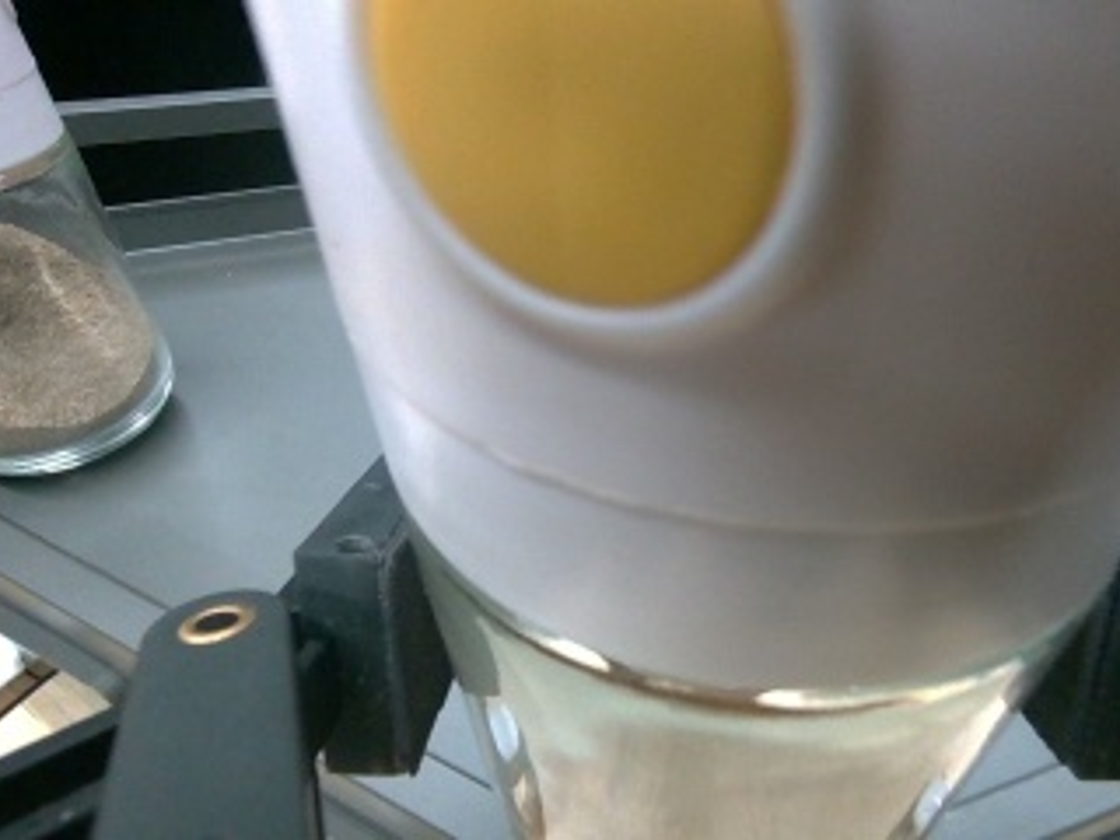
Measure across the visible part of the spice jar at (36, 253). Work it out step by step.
Physical size ≈ 10.4 cm
Edges: (36, 75), (36, 470)
Size in pixels = 470 - 75 = 395 px
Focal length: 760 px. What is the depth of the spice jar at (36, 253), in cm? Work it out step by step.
Distance from the camera = focal length * physical size / size in pixels = 760 * 10.4 / 395 = 20.0 cm
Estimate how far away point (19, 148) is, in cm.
18.6
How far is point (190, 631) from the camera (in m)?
0.066
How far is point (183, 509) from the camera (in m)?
0.210
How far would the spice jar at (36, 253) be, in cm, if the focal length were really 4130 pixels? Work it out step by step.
Distance from the camera = focal length * physical size / size in pixels = 4130 * 10.4 / 395 = 108.7 cm
